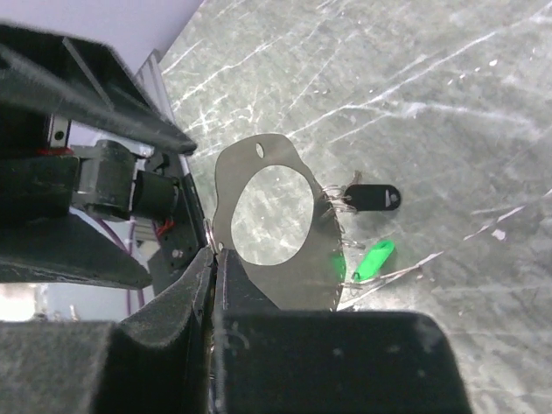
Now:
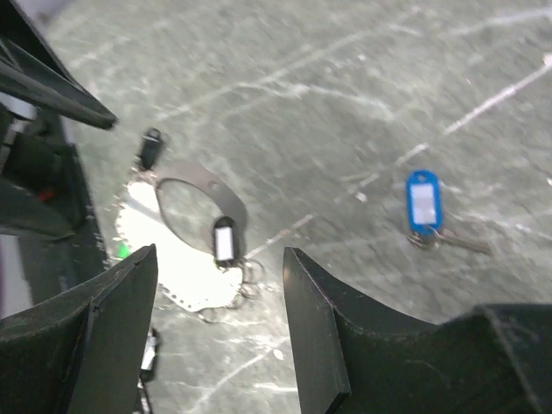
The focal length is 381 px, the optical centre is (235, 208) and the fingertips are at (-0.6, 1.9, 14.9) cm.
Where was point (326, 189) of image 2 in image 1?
[453, 224]
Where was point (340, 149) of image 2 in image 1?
[469, 176]
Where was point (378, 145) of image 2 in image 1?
[520, 171]
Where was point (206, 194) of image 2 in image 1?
[316, 227]
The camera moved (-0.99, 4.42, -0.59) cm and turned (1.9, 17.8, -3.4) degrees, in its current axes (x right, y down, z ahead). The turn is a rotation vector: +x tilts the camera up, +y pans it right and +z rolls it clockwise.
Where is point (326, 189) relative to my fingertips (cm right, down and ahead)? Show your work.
In image 1: (453, 224)
Lens distortion: small
With the camera's turn undone = (453, 224) rotated by (-1.9, -17.8, 3.4) degrees = (315, 242)
Parallax in y = 242 − 189 = 53 px
Pixels from centre = 242 − 208 = 34 px
Depth = (focal length × move down − pixels from centre × move ahead) ÷ parallax = (381 × 4.42 − 34 × (-0.59)) ÷ 53 = (1684.02 − (-20.06)) ÷ 53 = 1704.08 ÷ 53 = 32.2 cm
Right of the camera = (x − centre x) × depth ÷ focal length = (326 − 235) × 32.2 ÷ 381 = 7.7 cm
Down from the camera = (y − centre y) × depth ÷ focal length = (189 − 208) × 32.2 ÷ 381 = -1.6 cm
Offset = (right, down, depth) − fingertips = (7.7, -1.6, 32.2) − (-0.6, 1.9, 14.9) = (8.3, -3.5, 17.3) cm
If I closed now, would that point be between the fingertips? no
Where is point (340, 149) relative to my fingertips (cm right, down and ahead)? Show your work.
In image 1: (469, 176)
Lens distortion: small
With the camera's turn undone = (469, 176) rotated by (-1.9, -17.8, 3.4) degrees = (329, 201)
Parallax in y = 201 − 149 = 52 px
Pixels from centre = 201 − 208 = -7 px
Depth = (focal length × move down − pixels from centre × move ahead) ÷ parallax = (381 × 4.42 − (-7) × (-0.59)) ÷ 52 = (1684.02 − 4.13) ÷ 52 = 1679.89 ÷ 52 = 32.3 cm
Right of the camera = (x − centre x) × depth ÷ focal length = (340 − 235) × 32.3 ÷ 381 = 8.9 cm
Down from the camera = (y − centre y) × depth ÷ focal length = (149 − 208) × 32.3 ÷ 381 = -5.0 cm
Offset = (right, down, depth) − fingertips = (8.9, -5.0, 32.3) − (-0.6, 1.9, 14.9) = (9.5, -6.9, 17.4) cm
If I closed now, would that point be between the fingertips? no
